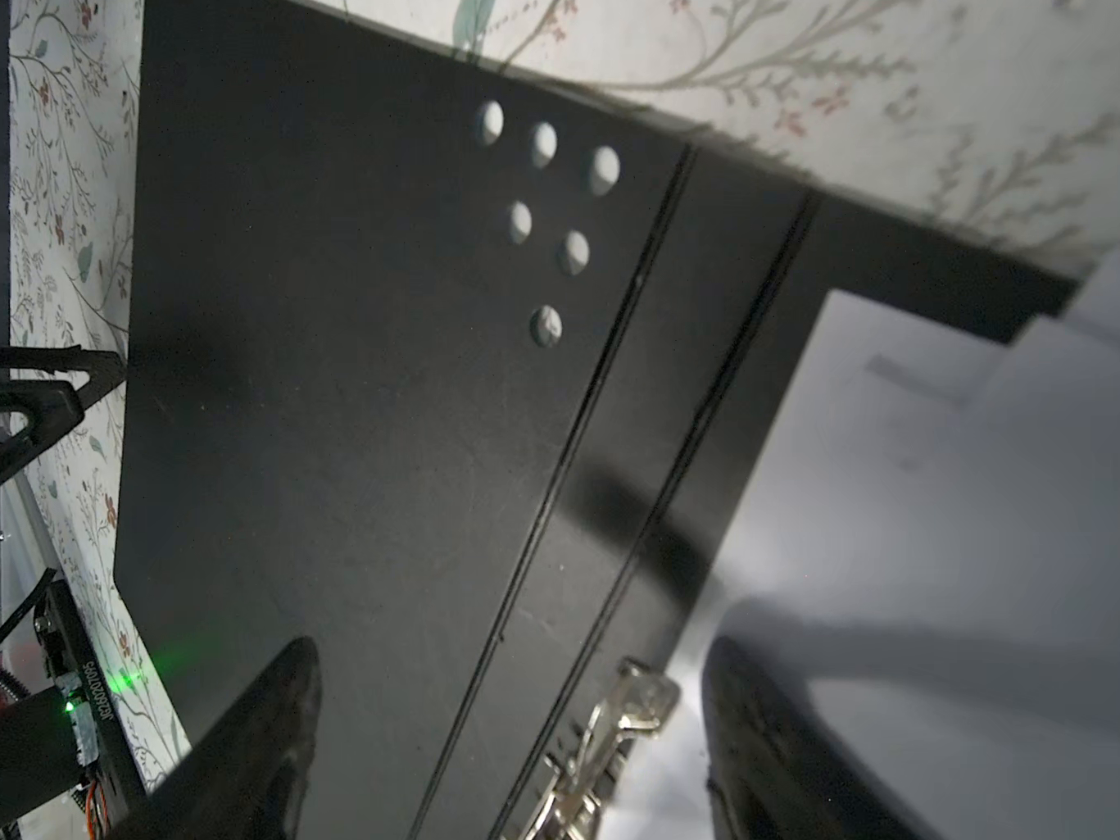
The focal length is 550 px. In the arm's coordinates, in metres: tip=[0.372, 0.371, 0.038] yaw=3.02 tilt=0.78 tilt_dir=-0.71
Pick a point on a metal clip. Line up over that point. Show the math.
Metal clip: pixel (631, 714)
Where the gripper would land: (582, 611)
Offset right in the picture ≈ 0.012 m
Offset up in the picture ≈ -0.016 m
Picture right, in the arm's axes = (cos(yaw), sin(yaw)) = (cos(3.02), sin(3.02)) = (-0.993, 0.121)
Picture up, in the arm's axes = (-sin(yaw), cos(yaw)) = (-0.121, -0.993)
Move = offset right × picture right + offset up × picture up = 0.012 × (-0.993, 0.121) + (-0.016) × (-0.121, -0.993) = (-0.010, 0.017) m
Goal = tip + move = (0.372, 0.371) + (-0.010, 0.017) = (0.362, 0.388) m
Distance to move = √((-0.010)² + 0.017²) = 0.01972 m
Lined up already (within 0.02 m)? 0.01972 < 0.02, so yes
